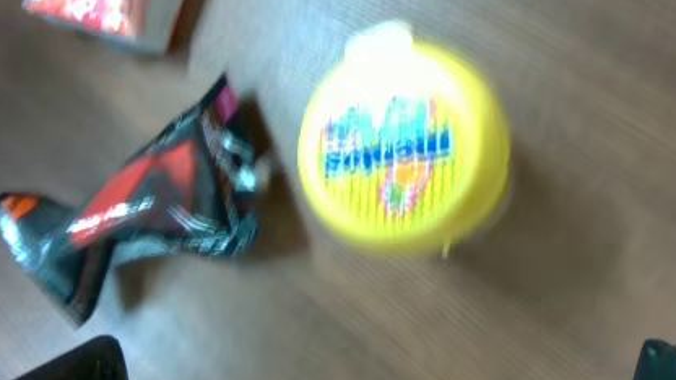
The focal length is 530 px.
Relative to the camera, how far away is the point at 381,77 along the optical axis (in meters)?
0.131

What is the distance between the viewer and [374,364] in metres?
0.224

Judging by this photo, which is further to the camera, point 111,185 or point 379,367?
point 111,185

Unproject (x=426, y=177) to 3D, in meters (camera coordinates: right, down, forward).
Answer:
(0.021, -0.003, 0.124)

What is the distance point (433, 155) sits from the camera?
124 millimetres

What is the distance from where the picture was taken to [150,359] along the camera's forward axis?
0.867 feet

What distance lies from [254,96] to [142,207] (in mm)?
71

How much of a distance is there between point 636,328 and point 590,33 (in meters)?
0.115

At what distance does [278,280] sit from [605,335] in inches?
5.40

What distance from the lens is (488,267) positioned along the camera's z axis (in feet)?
0.686

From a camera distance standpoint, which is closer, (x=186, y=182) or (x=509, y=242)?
(x=509, y=242)

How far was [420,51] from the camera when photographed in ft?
0.424

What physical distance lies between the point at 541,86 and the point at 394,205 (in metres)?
0.113

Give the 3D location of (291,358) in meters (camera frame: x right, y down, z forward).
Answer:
(-0.020, 0.074, 0.238)

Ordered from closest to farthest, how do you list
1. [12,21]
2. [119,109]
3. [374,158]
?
1. [374,158]
2. [119,109]
3. [12,21]

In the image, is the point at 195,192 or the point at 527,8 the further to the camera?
the point at 195,192

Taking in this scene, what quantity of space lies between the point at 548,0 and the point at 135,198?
0.639ft

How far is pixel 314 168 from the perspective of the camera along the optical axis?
0.452 ft

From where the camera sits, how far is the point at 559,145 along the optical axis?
0.661ft

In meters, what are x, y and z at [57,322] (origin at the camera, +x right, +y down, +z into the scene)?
(-0.144, 0.068, 0.286)

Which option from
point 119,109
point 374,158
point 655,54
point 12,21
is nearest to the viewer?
point 374,158

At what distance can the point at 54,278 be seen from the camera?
249 millimetres
